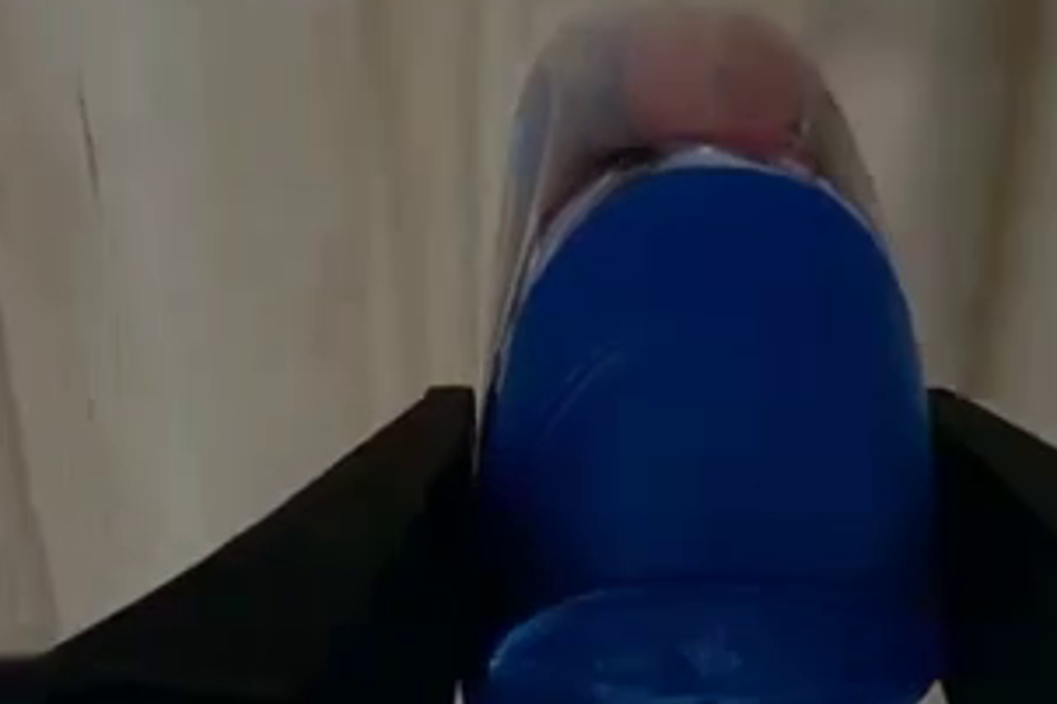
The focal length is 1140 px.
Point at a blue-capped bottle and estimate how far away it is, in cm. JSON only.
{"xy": [705, 471], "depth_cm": 8.5}
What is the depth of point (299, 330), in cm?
26.3
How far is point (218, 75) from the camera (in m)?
0.24
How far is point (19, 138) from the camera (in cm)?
24.7
